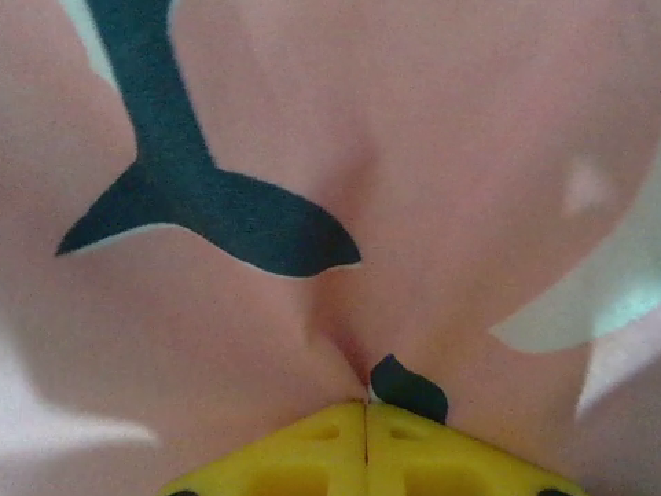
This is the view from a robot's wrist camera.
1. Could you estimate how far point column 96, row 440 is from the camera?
About 9.6 centimeters.
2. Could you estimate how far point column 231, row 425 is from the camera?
About 9.2 centimeters.
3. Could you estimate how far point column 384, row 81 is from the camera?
About 7.1 centimeters.
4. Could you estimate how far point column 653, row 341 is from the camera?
About 6.4 centimeters.
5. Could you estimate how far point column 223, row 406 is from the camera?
About 9.2 centimeters.
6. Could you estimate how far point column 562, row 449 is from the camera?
About 7.1 centimeters.
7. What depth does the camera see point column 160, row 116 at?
About 8.1 centimeters.
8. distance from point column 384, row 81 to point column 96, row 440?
About 7.7 centimeters.
